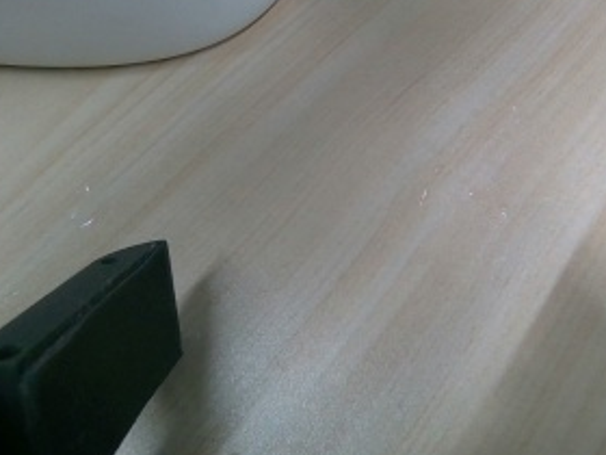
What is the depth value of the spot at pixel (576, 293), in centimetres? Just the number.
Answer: 9.5
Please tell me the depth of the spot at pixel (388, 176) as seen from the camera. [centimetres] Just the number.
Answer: 11.3
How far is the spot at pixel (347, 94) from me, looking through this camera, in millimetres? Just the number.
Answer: 126
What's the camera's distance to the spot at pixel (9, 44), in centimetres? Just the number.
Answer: 12.9
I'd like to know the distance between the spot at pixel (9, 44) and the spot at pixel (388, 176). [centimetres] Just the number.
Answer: 10.4
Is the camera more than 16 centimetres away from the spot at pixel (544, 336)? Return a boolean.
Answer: false
